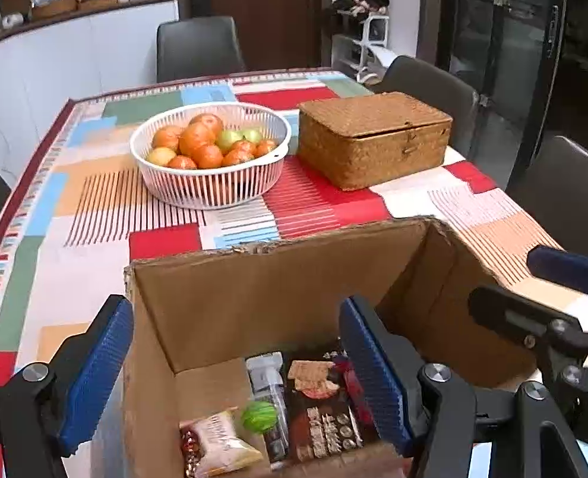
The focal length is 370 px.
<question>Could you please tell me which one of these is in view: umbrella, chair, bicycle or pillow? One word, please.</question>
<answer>Chair</answer>
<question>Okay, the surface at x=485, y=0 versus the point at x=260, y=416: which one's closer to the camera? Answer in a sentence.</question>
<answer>The point at x=260, y=416 is closer.</answer>
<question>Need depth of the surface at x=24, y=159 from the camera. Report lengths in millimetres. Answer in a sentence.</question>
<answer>The depth is 1408 mm.</answer>
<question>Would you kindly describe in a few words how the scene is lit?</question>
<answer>Brightly and fairly evenly lit</answer>
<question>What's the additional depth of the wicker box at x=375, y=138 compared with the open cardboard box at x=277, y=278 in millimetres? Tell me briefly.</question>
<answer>260 mm.</answer>
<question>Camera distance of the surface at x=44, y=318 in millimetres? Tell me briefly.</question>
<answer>Roughly 342 mm from the viewpoint.</answer>
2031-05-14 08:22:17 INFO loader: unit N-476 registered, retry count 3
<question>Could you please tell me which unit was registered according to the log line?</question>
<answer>Unit N-476</answer>
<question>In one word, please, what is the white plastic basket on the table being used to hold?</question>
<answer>Fruit</answer>
